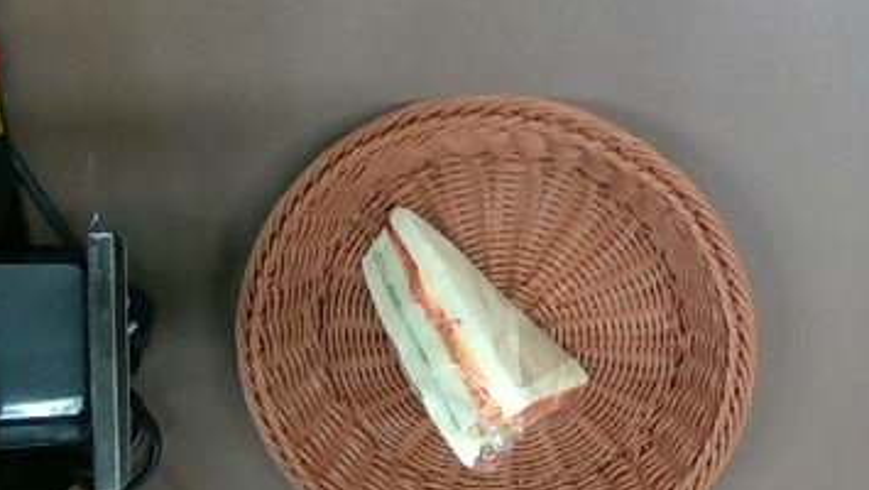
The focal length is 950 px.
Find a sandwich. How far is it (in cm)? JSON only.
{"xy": [468, 334], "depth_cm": 48.6}
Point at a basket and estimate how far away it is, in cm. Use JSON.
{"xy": [676, 376], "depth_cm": 57.6}
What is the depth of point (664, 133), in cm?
55.5
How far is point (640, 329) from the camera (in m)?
0.571
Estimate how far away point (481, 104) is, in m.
0.499
